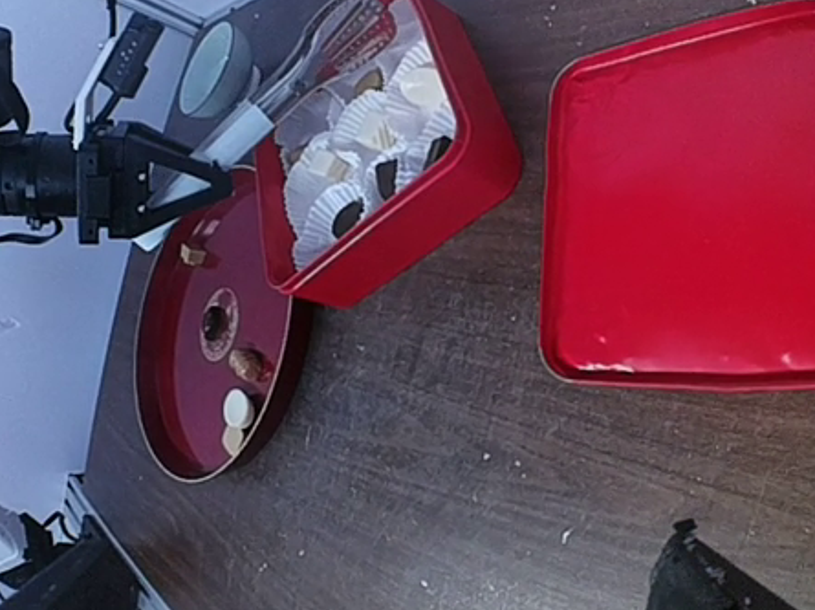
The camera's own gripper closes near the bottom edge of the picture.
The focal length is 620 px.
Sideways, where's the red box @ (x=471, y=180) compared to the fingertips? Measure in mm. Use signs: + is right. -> 51
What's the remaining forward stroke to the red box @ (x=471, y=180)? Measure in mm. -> 273
